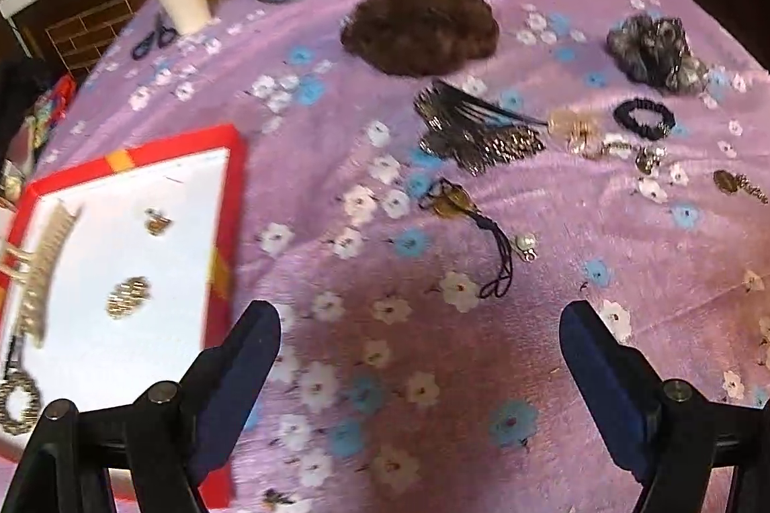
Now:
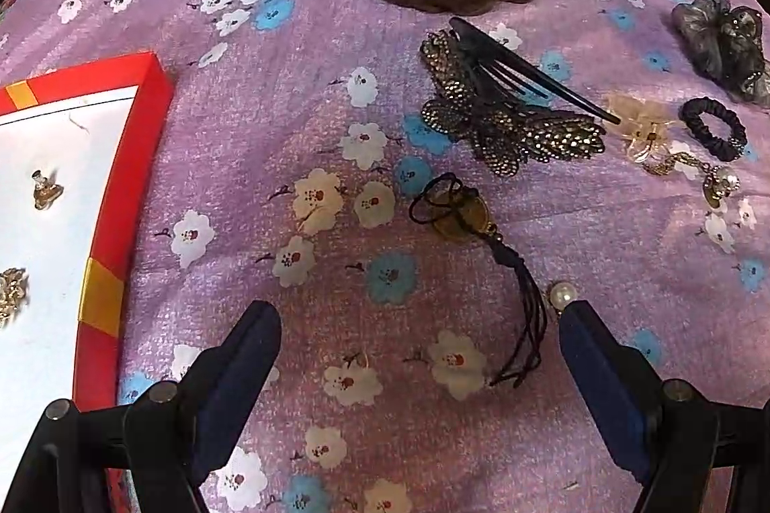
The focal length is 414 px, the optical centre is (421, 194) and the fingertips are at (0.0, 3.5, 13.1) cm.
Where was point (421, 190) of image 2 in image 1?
[425, 191]
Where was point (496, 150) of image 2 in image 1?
[469, 159]
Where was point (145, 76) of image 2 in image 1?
[231, 140]
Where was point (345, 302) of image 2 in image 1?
[383, 262]
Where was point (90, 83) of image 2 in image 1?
[182, 149]
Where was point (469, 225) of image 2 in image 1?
[457, 206]
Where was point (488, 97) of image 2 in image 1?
[460, 127]
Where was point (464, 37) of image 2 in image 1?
[442, 91]
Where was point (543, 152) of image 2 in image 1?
[502, 156]
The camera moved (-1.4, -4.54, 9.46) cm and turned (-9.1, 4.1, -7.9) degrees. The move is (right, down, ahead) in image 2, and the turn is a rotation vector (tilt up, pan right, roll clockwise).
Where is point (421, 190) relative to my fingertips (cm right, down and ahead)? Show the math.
Same point in image 1: (425, 191)
Lens distortion: small
Corrected for the turn = (425, 191) rotated by (9.1, -4.1, 7.9) degrees = (400, 123)
Parallax in y = 123 - 190 = -67 px
Pixels from centre = 123 - 194 = -71 px
Depth = (focal length * move down - pixels from centre * move ahead) / parallax = (414 * (-4.54) - (-71) * 9.46) / (-67) = (-1879.56 - (-671.66)) / (-67) = -1207.9 / (-67) = 18.0 cm
Right of the camera = (x - centre x) * depth / focal length = (421 - 421) * 18.0 / 414 = 0.0 cm
Down from the camera = (y - centre y) * depth / focal length = (190 - 194) * 18.0 / 414 = -0.2 cm
From the fingertips = (right, down, depth) - fingertips = (0.0, -0.2, 18.0) - (0.0, 3.5, 13.1) = (0.0, -3.7, 4.9) cm
If I closed now, would that point be between the fingertips? no
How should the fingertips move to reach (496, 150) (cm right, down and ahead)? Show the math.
Same point in image 1: (469, 159)
Lens distortion: small
Corrected for the turn = (469, 159) rotated by (9.1, -4.1, 7.9) degrees = (449, 97)
Parallax in y = 97 - 150 = -53 px
Pixels from centre = 97 - 194 = -97 px
Depth = (focal length * move down - pixels from centre * move ahead) / parallax = (414 * (-4.54) - (-97) * 9.46) / (-53) = (-1879.56 - (-917.62)) / (-53) = -961.94 / (-53) = 18.1 cm
Right of the camera = (x - centre x) * depth / focal length = (496 - 421) * 18.1 / 414 = 3.3 cm
Down from the camera = (y - centre y) * depth / focal length = (150 - 194) * 18.1 / 414 = -1.9 cm
From the fingertips = (right, down, depth) - fingertips = (3.3, -1.9, 18.1) - (0.0, 3.5, 13.1) = (3.3, -5.4, 5.0) cm
If I closed now, would that point be between the fingertips? no
